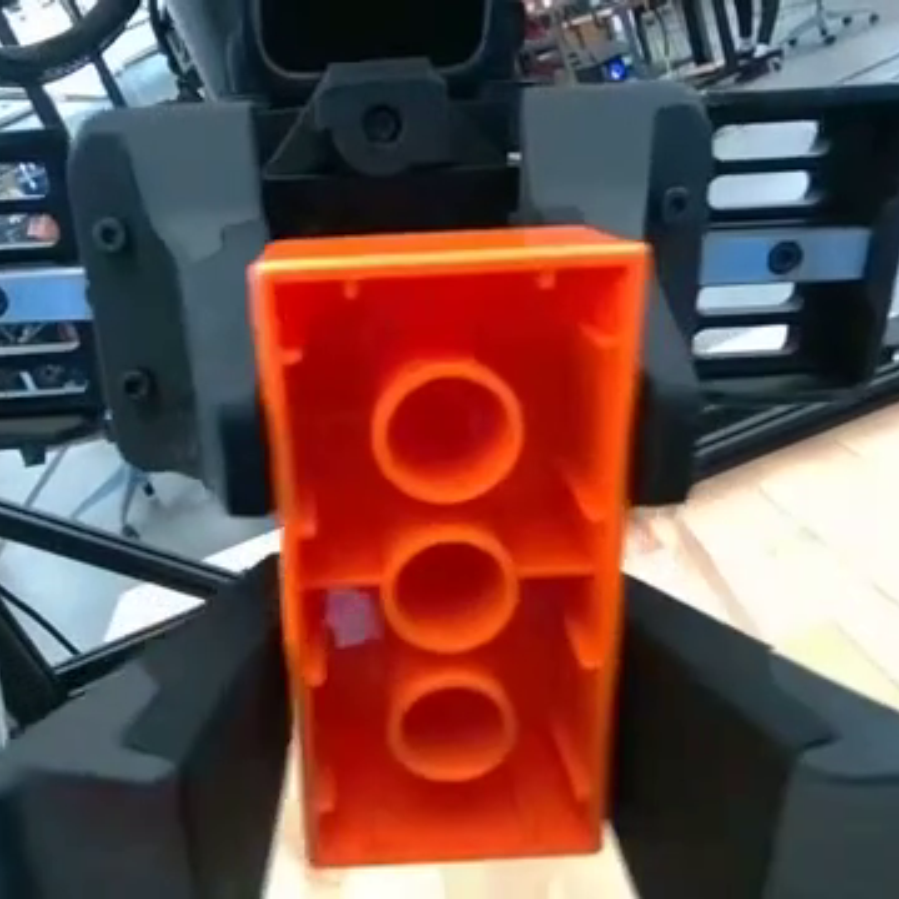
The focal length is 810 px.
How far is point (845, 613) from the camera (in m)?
0.426
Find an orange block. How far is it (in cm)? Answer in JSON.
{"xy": [450, 340], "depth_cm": 7.6}
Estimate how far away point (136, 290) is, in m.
0.137
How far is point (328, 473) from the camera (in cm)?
7.9
